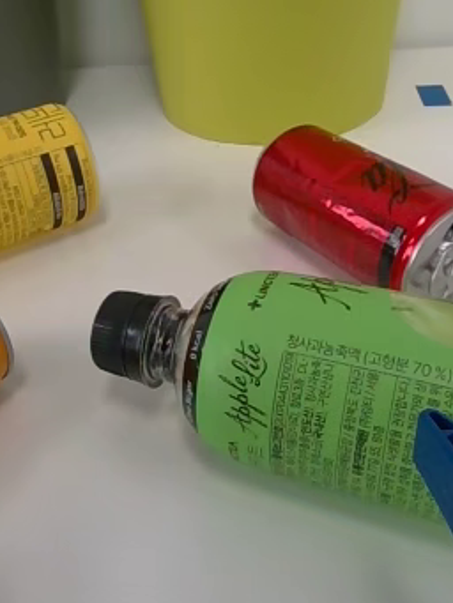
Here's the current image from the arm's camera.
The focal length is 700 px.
In camera coordinates, pixel <413, 228> has a depth of 272 mm.
The photo places pixel <38, 38> at a depth of 457 mm.
The real-world distance between pixel <333, 598> and pixel <50, 354> is approximately 148 mm.
The depth of pixel <27, 18> is 438 mm.
The photo places pixel <50, 354> at a depth of 293 mm.
The range from the camera to pixel <183, 32> is 408 mm.
The camera sees pixel <351, 4> at a depth of 392 mm.
